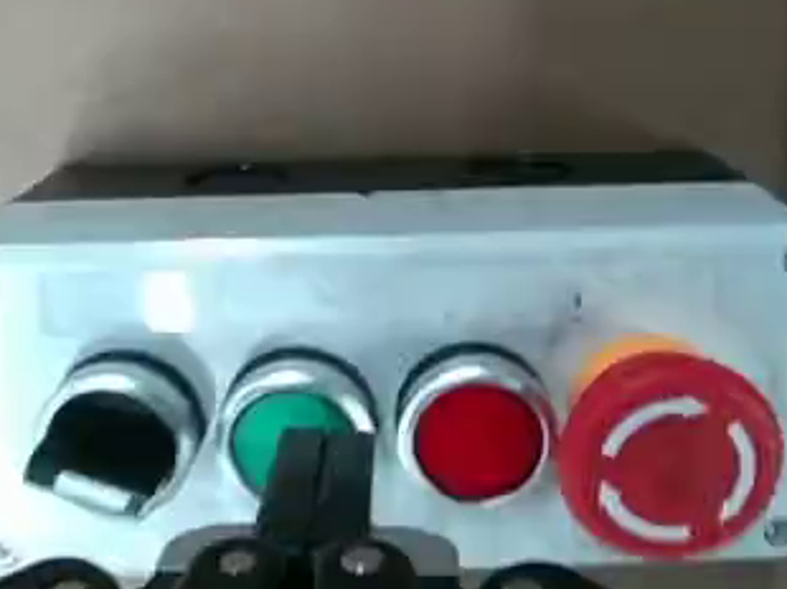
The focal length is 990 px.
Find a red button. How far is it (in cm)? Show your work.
Position in the image: (674, 443)
Edges: (559, 455), (780, 455)
Span in the image = 780 - 559 = 221 px
Real span ~ 3.8 cm
Depth = focal length * real span / span in the image = 990 * 3.8 / 221 = 17.0 cm
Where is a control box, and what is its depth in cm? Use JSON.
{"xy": [572, 341], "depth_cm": 18.4}
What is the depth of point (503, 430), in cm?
17.8
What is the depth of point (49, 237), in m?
0.188
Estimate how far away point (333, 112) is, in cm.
24.3
